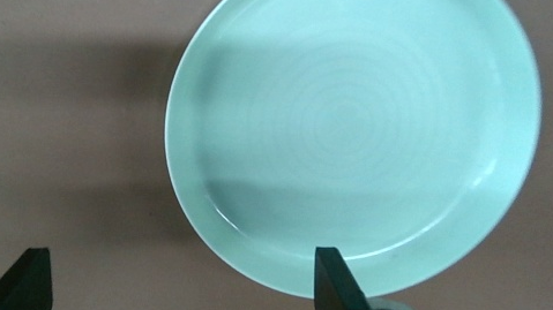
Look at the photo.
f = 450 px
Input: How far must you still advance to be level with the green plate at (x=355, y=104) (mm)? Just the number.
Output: 76
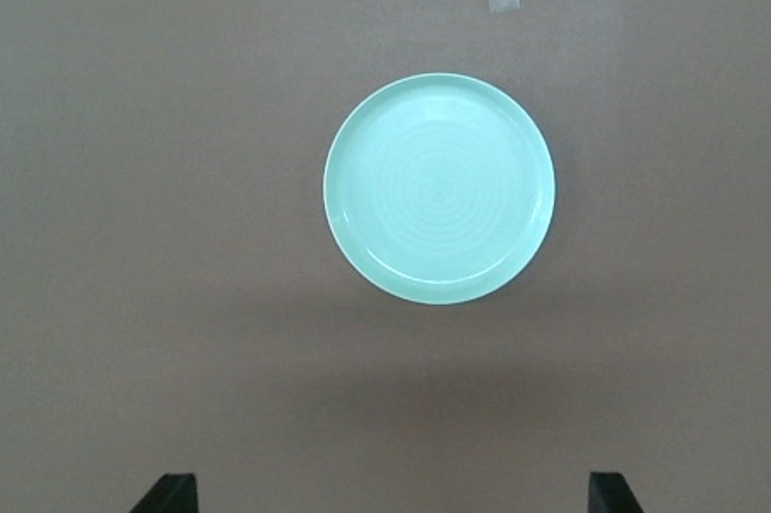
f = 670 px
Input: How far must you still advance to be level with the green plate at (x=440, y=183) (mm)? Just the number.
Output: 387
